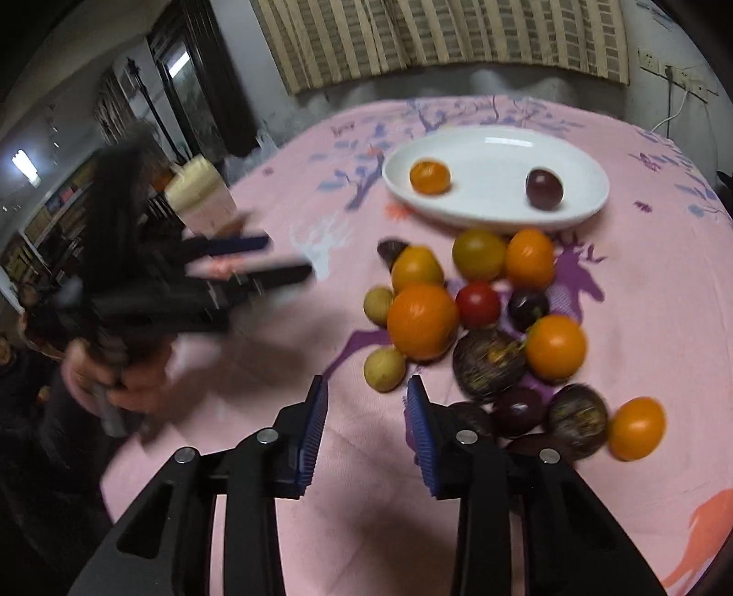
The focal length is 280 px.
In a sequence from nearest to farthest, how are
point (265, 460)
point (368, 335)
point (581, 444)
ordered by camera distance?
1. point (265, 460)
2. point (581, 444)
3. point (368, 335)

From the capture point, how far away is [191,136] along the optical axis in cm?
132.2

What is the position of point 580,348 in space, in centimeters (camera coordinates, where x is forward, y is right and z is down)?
(11.9, 11.3, 1.9)

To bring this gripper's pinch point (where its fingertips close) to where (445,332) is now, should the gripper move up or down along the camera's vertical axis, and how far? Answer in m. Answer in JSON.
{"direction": "up", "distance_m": 0.025}

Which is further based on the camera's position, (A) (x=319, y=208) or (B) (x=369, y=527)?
(A) (x=319, y=208)

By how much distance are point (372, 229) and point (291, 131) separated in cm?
115.5

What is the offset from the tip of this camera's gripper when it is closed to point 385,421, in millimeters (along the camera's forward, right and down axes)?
(29, 9, 28)

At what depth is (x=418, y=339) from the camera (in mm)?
153

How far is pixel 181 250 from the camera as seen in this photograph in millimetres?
175

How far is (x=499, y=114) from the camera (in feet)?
1.305

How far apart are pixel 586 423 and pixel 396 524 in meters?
0.111

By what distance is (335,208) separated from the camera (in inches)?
12.58

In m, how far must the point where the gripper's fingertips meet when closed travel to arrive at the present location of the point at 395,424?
0.042

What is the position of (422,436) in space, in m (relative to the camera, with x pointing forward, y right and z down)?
(0.088, 0.018, 0.042)

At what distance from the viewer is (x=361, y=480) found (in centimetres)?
13.8

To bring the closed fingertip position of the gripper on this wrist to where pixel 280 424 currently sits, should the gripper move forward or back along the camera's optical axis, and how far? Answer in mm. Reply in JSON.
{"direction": "back", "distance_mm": 43}

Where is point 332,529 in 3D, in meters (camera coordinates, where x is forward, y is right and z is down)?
(0.122, -0.020, 0.120)

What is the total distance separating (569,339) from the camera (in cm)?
12.2

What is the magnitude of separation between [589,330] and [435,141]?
31.4cm

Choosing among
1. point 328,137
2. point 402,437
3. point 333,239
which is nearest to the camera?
point 402,437

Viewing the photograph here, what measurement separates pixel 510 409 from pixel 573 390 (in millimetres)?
41

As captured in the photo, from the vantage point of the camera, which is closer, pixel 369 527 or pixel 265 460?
pixel 265 460

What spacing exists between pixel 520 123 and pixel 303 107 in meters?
1.226

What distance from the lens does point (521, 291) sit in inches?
6.31

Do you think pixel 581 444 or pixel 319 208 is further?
pixel 319 208

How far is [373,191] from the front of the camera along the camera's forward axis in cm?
31.5

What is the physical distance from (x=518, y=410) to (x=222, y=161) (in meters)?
1.887
